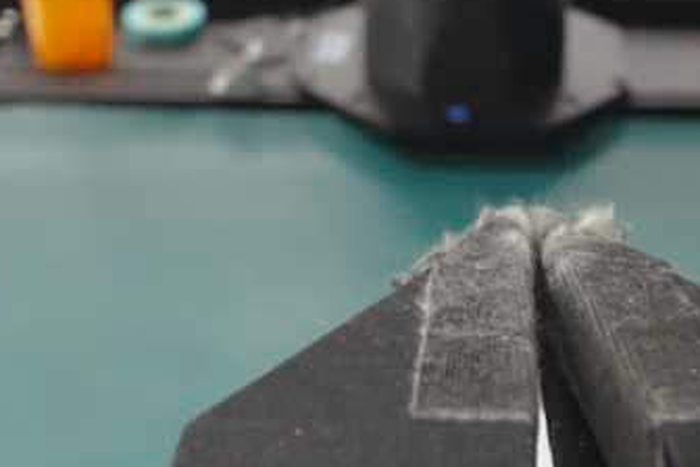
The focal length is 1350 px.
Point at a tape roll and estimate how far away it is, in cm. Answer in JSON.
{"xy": [157, 19], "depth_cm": 80.9}
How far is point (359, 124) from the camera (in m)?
0.752
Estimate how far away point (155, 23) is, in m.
0.802
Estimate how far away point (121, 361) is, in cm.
58.3
